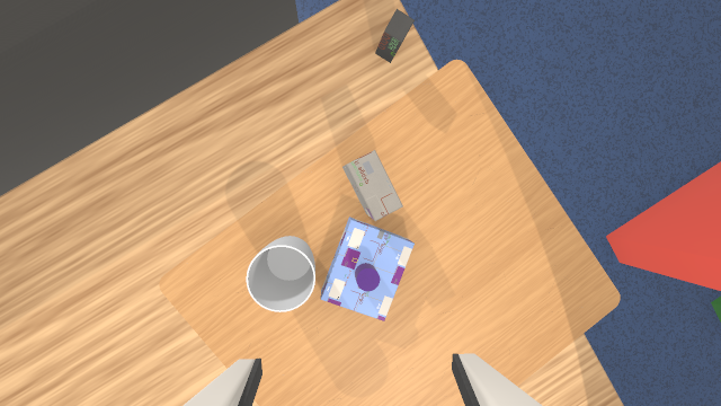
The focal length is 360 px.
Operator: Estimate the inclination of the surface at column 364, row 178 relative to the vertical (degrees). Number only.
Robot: 90
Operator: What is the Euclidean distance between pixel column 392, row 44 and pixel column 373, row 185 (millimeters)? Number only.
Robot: 131
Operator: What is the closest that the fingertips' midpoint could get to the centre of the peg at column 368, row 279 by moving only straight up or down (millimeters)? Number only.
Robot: 40
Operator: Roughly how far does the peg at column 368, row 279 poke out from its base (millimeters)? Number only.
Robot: 21
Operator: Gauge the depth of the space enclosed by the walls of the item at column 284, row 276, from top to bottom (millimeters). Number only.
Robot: 74
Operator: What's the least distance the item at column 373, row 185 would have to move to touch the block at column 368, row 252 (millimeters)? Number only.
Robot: 9
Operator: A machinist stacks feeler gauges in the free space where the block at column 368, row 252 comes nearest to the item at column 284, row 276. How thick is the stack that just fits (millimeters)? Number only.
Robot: 16
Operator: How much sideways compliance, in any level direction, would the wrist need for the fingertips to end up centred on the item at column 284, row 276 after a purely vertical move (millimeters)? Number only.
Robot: 49
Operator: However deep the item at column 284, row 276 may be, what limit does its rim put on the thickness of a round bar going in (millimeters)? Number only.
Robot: 53
